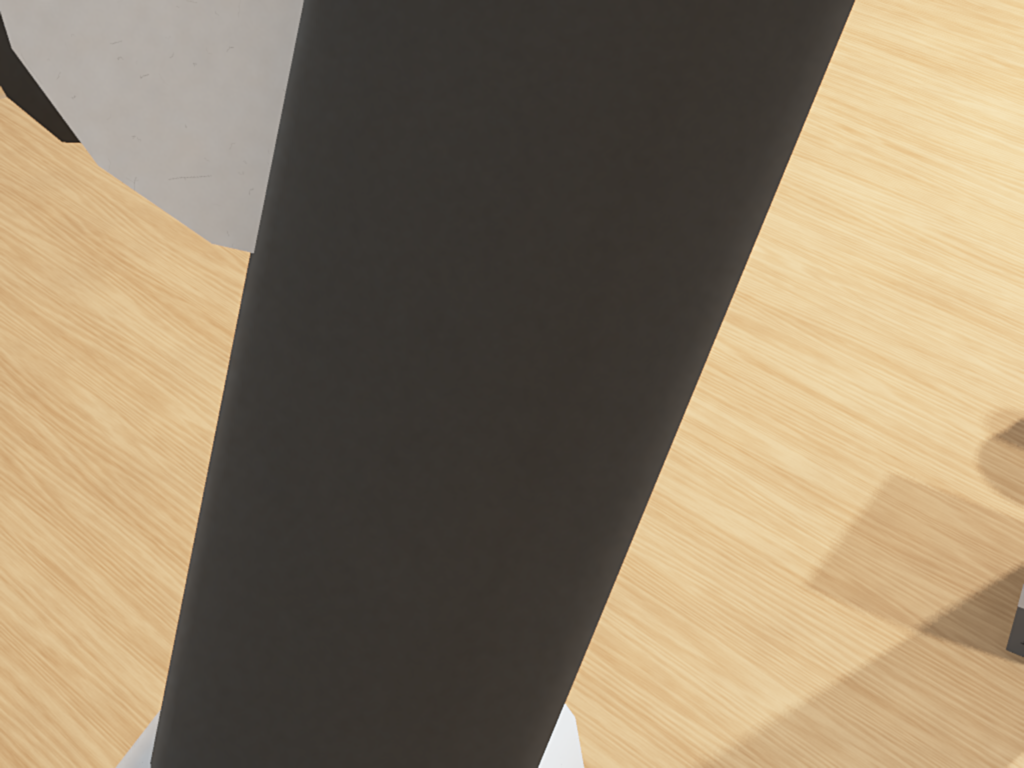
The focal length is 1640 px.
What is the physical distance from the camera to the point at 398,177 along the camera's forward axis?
225mm

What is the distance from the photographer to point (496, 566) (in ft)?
0.857

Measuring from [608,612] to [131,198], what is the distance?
1.497 feet

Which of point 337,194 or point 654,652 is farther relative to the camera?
point 654,652

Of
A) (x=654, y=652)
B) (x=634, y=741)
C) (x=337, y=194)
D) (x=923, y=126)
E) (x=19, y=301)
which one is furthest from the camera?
(x=923, y=126)

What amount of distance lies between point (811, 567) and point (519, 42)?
54.7 centimetres

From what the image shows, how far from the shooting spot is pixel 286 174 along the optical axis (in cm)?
24.3

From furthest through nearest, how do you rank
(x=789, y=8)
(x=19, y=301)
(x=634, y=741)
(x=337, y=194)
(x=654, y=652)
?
(x=19, y=301)
(x=654, y=652)
(x=634, y=741)
(x=337, y=194)
(x=789, y=8)

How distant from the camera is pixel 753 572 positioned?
71.9 centimetres

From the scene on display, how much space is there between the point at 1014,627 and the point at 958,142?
52.9 cm

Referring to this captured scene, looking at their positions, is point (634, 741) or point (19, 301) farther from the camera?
point (19, 301)

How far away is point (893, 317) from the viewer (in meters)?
0.914

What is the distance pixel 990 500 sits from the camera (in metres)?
0.772

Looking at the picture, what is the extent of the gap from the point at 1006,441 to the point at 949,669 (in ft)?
0.593

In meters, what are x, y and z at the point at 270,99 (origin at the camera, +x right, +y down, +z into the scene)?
(-0.037, -0.044, 0.252)

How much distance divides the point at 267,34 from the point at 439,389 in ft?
0.196

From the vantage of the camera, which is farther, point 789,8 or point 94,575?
point 94,575

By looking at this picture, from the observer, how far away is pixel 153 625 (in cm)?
67.2

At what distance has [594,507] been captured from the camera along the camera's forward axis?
262 millimetres

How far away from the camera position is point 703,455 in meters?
0.792

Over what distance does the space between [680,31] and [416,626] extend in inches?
4.37

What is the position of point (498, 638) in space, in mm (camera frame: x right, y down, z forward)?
(-2, 42, 274)

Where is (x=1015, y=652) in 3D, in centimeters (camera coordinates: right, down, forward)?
(20.8, 11.1, 68.0)
